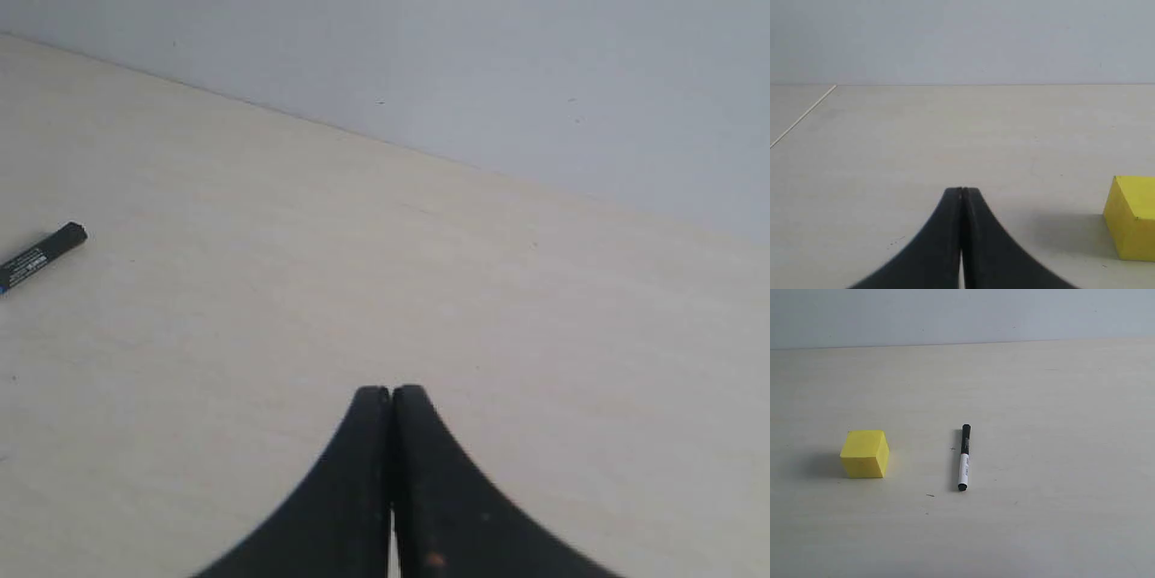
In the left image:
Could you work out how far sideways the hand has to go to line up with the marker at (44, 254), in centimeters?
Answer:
Left 21cm.
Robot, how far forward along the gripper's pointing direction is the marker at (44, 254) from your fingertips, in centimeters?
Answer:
26cm.
